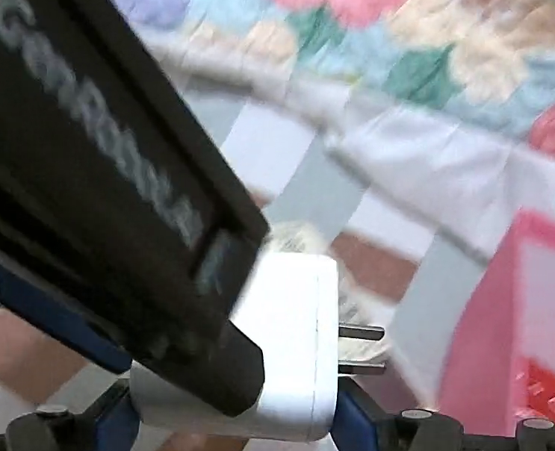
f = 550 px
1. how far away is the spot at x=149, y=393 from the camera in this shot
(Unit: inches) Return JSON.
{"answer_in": 5.1}
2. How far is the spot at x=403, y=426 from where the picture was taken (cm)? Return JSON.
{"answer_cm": 9.7}
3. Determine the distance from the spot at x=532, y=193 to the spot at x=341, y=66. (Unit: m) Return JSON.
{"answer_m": 0.190}
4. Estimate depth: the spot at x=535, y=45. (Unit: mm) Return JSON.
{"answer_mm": 379}
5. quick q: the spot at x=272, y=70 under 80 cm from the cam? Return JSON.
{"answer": true}
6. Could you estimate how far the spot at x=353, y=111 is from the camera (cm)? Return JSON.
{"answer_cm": 47.0}
